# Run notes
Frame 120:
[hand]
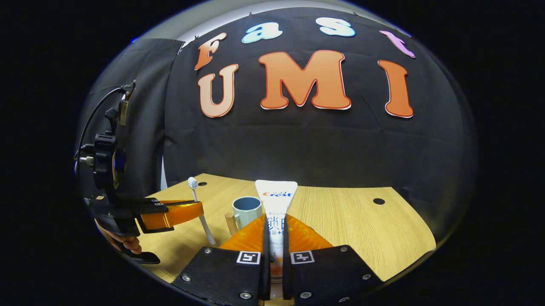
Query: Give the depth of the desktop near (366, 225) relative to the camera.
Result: ~262 millimeters
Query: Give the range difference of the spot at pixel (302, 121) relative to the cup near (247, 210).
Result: ~217 millimeters
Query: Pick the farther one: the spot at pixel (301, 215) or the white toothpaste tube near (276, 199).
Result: the spot at pixel (301, 215)
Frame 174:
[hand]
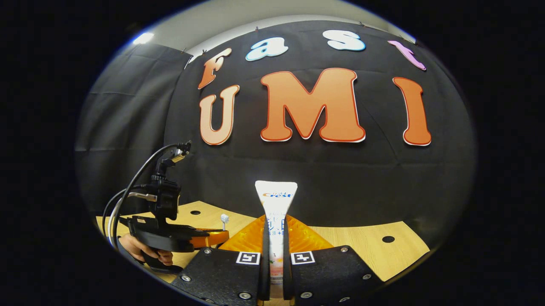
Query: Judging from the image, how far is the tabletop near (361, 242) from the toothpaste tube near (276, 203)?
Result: ~381 millimeters
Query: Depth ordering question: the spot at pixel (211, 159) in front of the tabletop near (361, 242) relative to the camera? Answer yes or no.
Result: no
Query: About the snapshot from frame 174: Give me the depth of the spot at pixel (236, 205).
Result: ~556 millimeters
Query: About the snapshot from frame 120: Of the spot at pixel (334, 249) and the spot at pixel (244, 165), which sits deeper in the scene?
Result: the spot at pixel (244, 165)
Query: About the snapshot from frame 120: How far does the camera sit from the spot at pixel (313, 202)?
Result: ~423 millimeters
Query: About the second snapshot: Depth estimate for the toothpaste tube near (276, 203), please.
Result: ~146 millimeters
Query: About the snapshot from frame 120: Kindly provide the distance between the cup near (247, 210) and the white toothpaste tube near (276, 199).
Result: ~140 millimeters
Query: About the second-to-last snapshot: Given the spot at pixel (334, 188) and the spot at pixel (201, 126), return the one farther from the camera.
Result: the spot at pixel (201, 126)
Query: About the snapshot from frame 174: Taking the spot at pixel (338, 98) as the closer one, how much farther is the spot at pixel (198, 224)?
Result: ~62 millimeters
